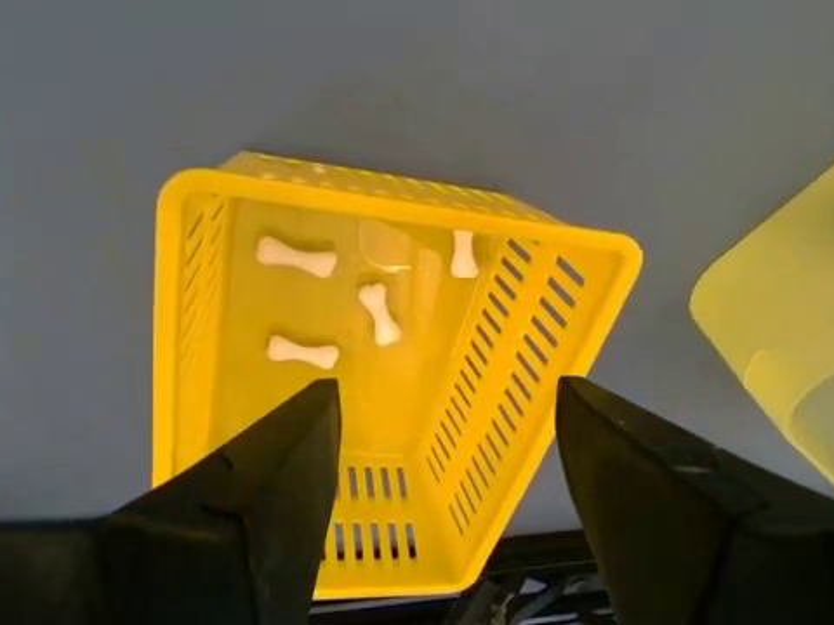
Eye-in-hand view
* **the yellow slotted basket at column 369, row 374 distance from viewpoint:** 219 mm
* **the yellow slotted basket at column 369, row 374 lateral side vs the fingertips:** left
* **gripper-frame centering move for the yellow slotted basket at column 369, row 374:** left by 23 mm, then down by 44 mm
